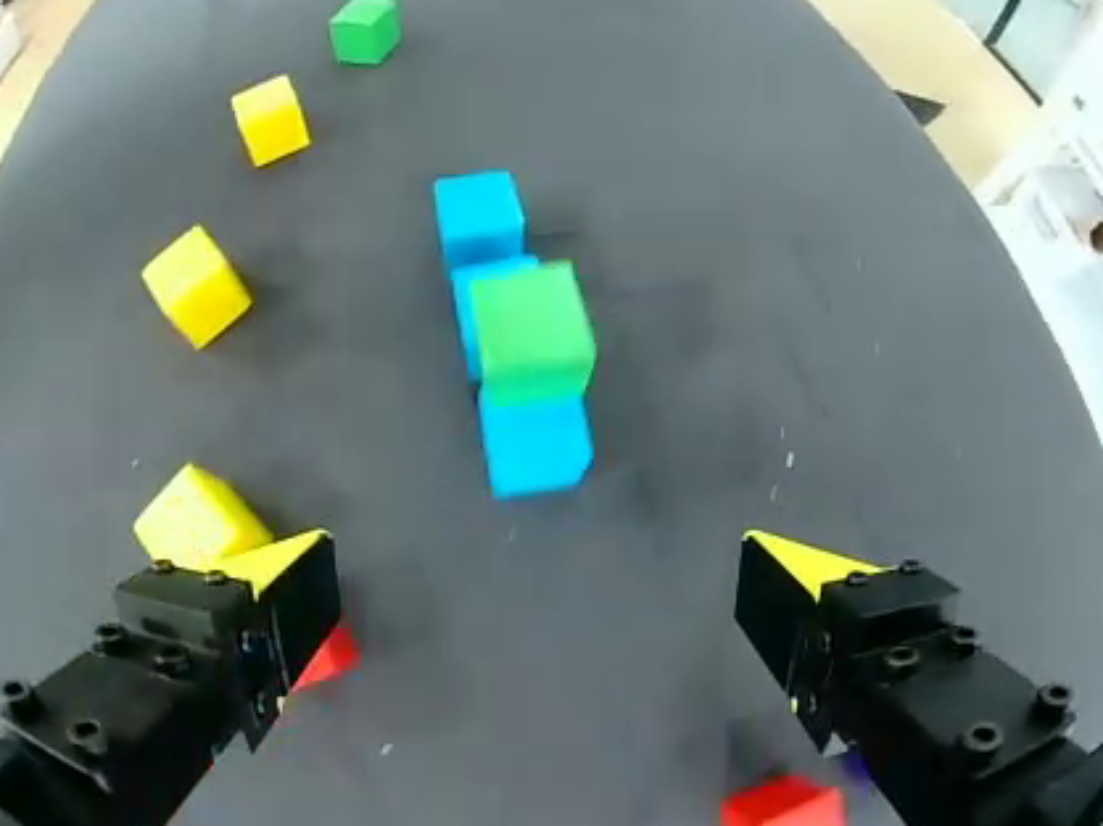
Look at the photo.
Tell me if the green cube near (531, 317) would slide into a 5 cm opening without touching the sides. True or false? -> true
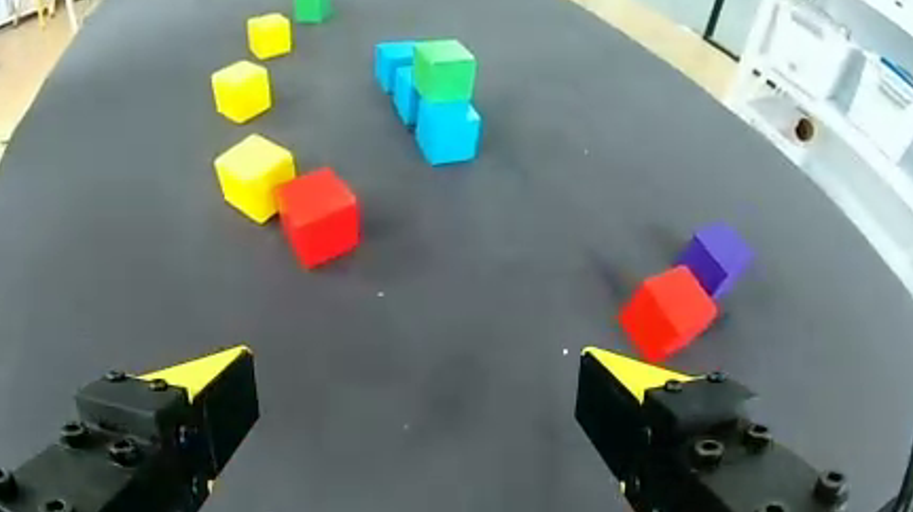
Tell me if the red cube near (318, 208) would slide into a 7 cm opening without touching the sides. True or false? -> true
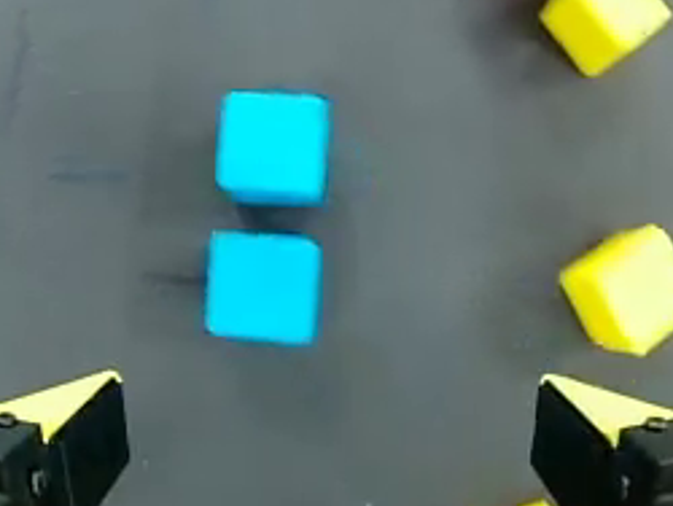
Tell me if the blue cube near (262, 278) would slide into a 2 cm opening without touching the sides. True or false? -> false
